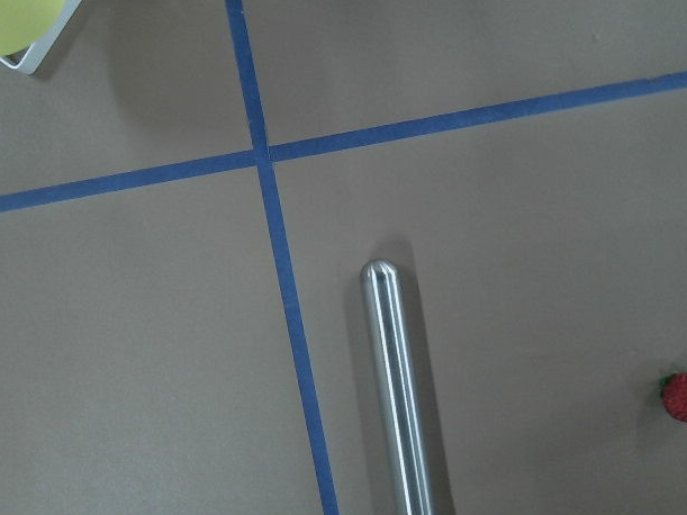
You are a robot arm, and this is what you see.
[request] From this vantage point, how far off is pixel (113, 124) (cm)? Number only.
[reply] 31.2
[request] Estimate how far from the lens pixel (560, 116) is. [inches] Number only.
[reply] 12.2
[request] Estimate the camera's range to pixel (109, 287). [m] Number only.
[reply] 0.321
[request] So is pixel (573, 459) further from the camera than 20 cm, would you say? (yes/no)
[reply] Yes.
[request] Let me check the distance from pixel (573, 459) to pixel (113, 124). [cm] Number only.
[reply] 35.1
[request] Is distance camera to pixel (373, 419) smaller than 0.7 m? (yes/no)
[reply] Yes.
